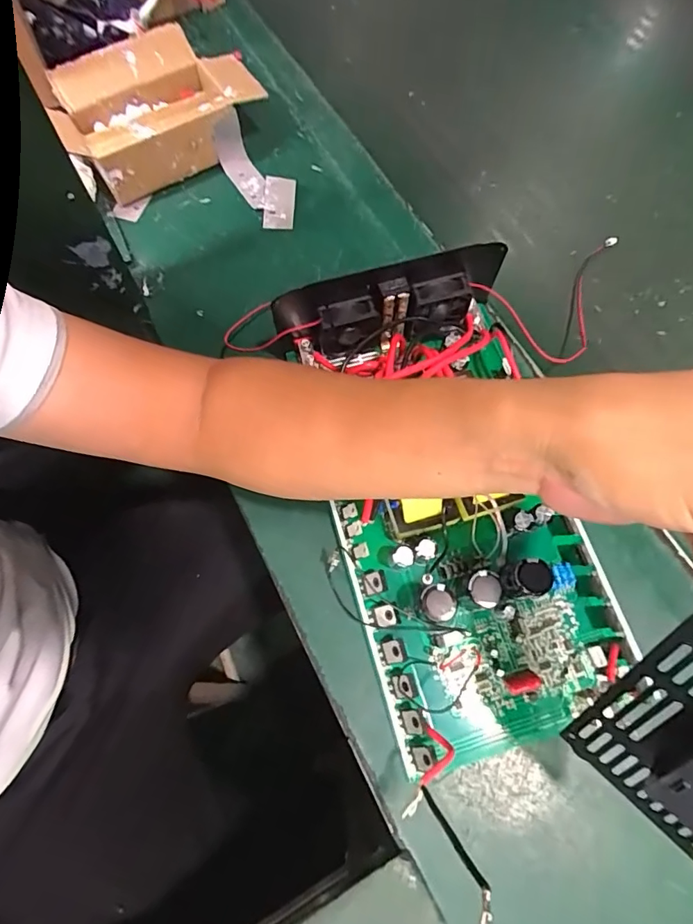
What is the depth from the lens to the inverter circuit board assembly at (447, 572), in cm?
36.2
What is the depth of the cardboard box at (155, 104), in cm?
50.1
